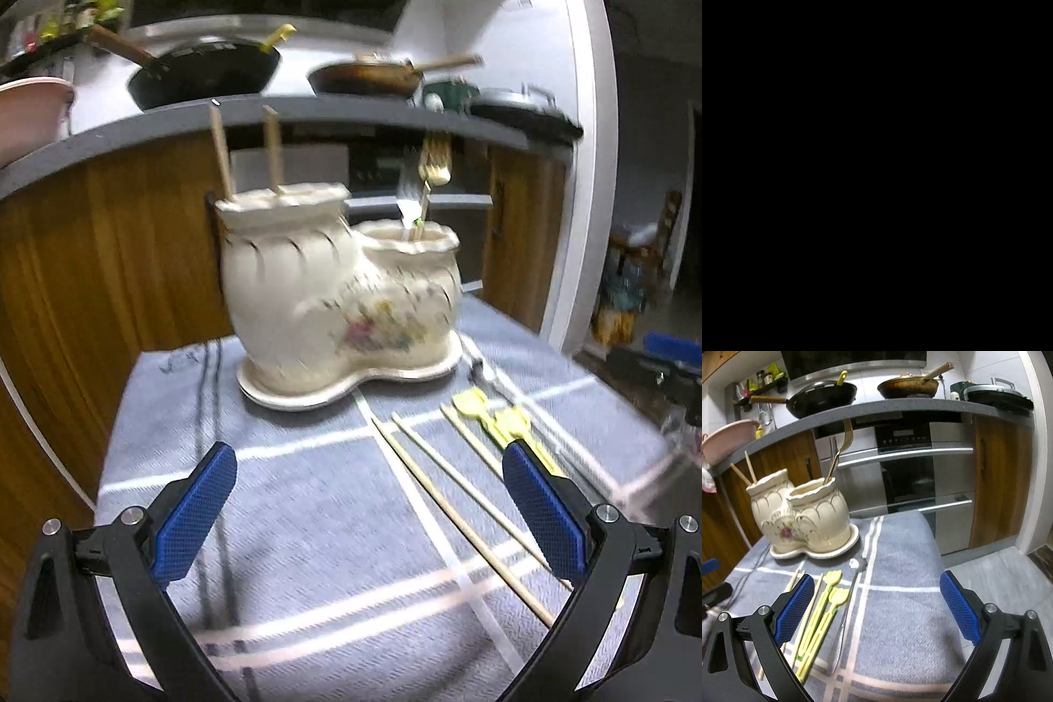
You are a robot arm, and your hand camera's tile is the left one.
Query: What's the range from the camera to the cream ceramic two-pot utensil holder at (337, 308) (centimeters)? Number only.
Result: 20.1
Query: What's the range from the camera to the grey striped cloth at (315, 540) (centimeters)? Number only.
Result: 15.8
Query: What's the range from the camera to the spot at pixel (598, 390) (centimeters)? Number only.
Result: 24.4
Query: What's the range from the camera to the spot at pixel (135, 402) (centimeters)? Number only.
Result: 25.7
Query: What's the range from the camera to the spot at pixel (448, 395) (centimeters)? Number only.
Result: 25.7
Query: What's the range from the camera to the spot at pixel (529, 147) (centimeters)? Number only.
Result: 65.9
